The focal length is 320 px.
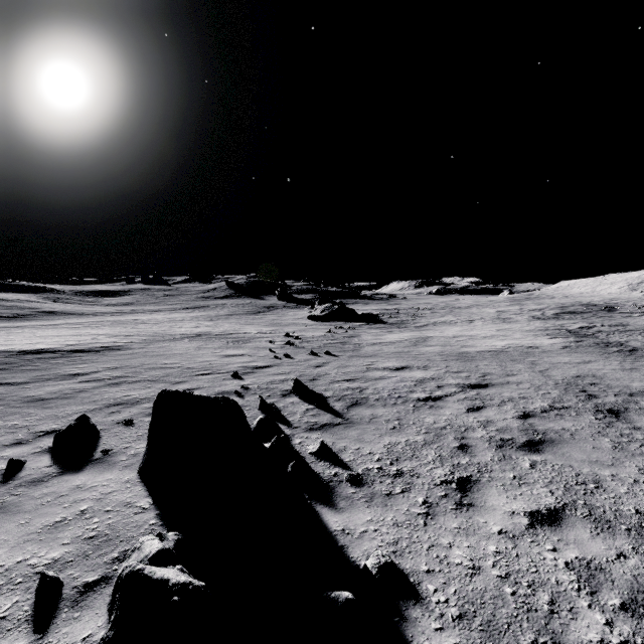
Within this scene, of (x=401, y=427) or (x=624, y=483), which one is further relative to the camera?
(x=401, y=427)

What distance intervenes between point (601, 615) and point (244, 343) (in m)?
18.0

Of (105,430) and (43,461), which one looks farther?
(105,430)

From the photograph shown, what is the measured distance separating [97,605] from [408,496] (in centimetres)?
373

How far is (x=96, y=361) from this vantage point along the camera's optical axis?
563 inches

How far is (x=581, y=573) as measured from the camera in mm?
3350

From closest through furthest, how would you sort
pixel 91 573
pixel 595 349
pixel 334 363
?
pixel 91 573
pixel 334 363
pixel 595 349

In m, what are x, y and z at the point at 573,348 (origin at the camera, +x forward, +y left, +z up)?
(16.22, -12.65, -1.34)

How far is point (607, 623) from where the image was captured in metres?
2.83

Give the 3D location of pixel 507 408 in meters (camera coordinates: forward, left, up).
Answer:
(8.29, -4.78, -2.21)

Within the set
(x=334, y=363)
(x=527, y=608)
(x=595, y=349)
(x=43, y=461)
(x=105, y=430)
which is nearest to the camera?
(x=527, y=608)

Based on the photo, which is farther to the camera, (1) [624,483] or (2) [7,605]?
(1) [624,483]

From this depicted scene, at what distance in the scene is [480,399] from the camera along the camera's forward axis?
894 cm

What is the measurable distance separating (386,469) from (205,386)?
6.96 m

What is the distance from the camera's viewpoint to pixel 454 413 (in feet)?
26.2

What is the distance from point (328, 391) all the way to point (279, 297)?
200 ft

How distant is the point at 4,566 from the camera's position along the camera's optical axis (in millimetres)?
3439

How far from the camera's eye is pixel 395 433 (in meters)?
6.87

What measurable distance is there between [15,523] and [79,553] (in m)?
1.28

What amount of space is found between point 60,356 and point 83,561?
15548 mm

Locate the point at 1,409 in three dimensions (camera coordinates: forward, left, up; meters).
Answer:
(8.42, 8.38, -2.28)

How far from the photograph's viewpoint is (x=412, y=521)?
4133 mm

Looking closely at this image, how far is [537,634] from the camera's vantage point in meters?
2.74
